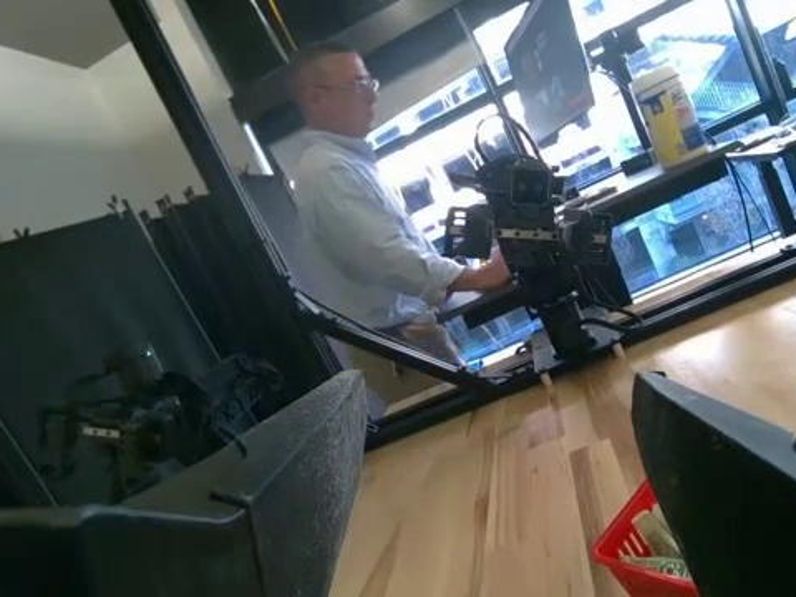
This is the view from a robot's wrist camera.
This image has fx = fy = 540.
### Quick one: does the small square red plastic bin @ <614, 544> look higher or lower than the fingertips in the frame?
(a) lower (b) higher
(a)

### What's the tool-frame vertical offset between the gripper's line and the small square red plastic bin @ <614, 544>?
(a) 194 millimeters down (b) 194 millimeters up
(a)

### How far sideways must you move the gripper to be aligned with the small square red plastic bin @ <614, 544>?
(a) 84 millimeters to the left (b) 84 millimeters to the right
(b)

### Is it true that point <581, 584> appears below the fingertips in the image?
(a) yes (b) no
(a)

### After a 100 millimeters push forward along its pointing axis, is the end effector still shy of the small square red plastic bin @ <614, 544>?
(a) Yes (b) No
(a)

